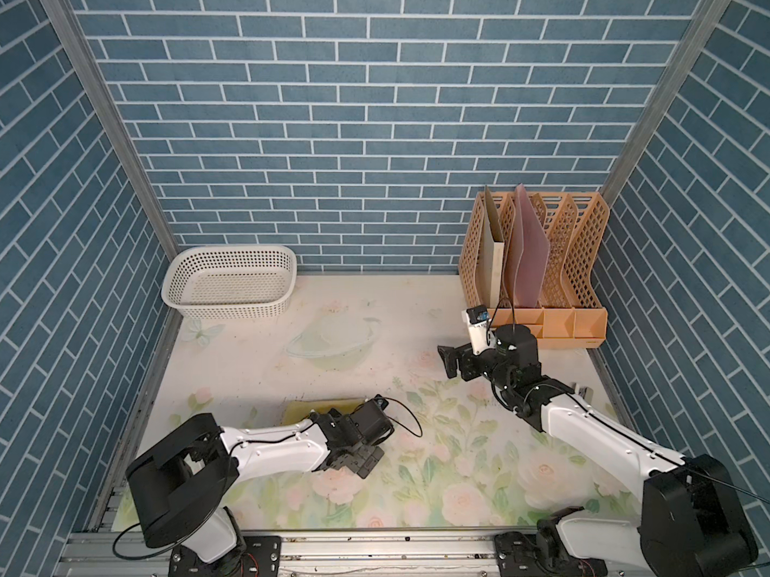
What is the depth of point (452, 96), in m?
0.87
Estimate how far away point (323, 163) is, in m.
0.99
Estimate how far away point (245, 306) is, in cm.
104.9
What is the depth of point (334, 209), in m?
1.09
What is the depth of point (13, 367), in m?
0.64
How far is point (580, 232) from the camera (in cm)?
113.7
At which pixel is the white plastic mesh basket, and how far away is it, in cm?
(206, 283), 120.5 cm
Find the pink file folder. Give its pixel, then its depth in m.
(528, 246), 0.937 m
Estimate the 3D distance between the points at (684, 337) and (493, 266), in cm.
40.3
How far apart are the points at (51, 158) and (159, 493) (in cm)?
65.9
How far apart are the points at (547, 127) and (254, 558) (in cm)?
110.3
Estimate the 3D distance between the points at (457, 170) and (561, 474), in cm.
74.7
